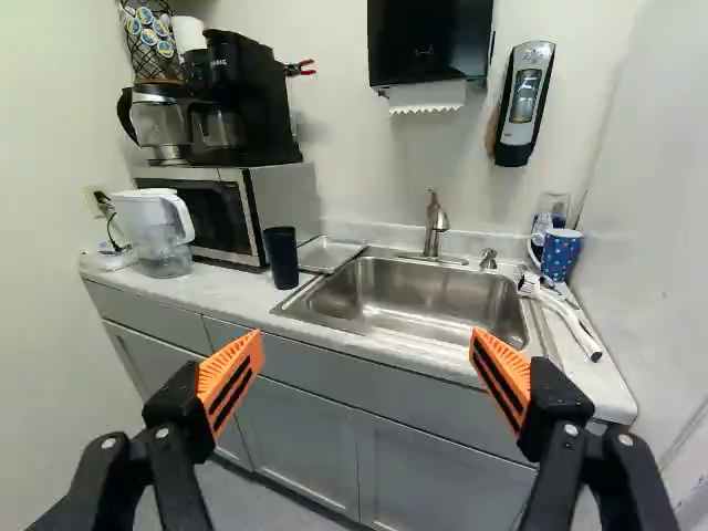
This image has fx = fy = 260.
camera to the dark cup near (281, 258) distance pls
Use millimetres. ~746 millimetres.
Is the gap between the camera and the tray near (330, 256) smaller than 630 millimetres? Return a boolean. False
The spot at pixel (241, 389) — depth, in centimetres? ~15.5 centimetres.
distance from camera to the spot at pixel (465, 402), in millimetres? ~513 millimetres.
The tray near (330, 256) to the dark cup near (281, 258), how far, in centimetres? ~28.7 centimetres.
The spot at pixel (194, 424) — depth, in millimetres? ~113 millimetres.
